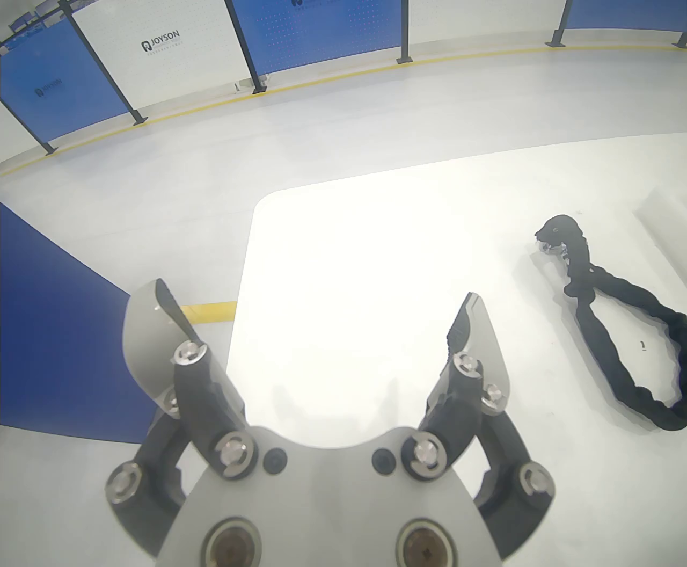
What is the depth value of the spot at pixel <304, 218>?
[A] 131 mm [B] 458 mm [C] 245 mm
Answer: B
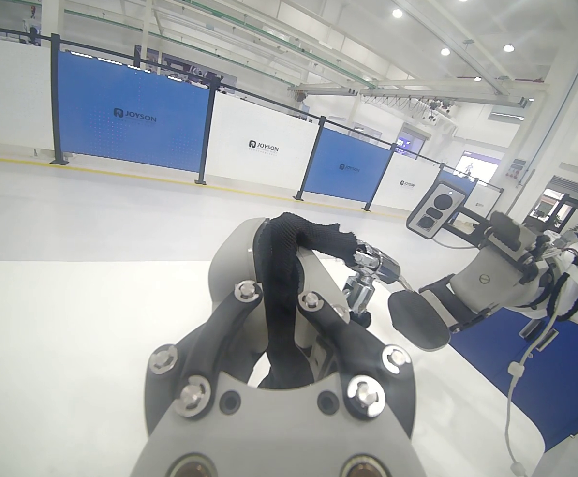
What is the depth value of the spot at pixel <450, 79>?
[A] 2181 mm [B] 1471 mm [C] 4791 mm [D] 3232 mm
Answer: C
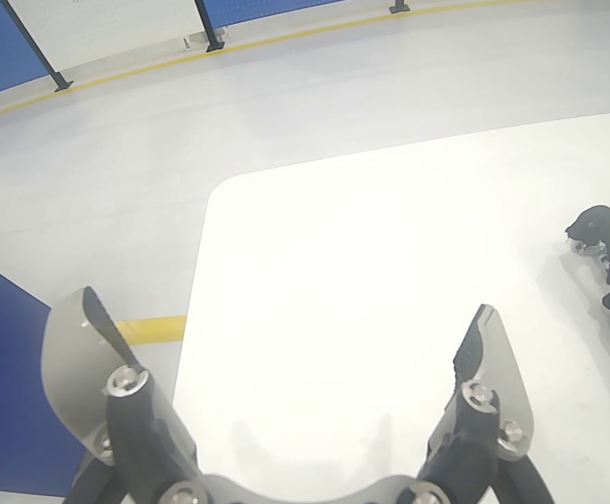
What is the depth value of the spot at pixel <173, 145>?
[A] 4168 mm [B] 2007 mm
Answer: B
